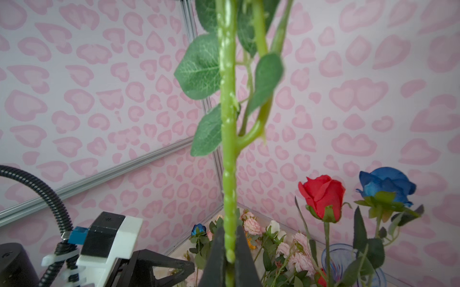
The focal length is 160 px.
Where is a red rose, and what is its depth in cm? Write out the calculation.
Location: (323, 190)
Edge pixels: (317, 214), (323, 175)
Size in pixels = sqrt((323 - 317)**2 + (214 - 175)**2) = 39 px
Actual size ~ 5.1 cm
Depth = focal length * actual size / size in pixels = 160 * 5.1 / 39 = 20.9 cm
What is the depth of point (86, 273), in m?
0.163
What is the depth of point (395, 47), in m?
0.348
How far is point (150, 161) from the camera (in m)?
0.637
